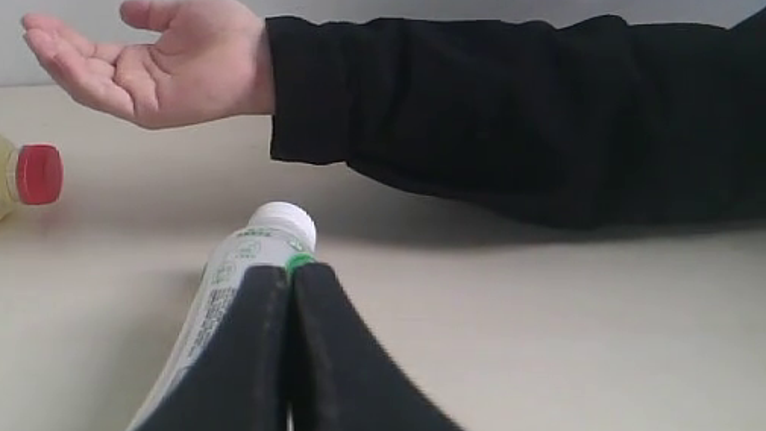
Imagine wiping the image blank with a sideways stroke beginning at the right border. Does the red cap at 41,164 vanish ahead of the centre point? no
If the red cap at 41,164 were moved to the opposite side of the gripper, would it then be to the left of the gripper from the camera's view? no
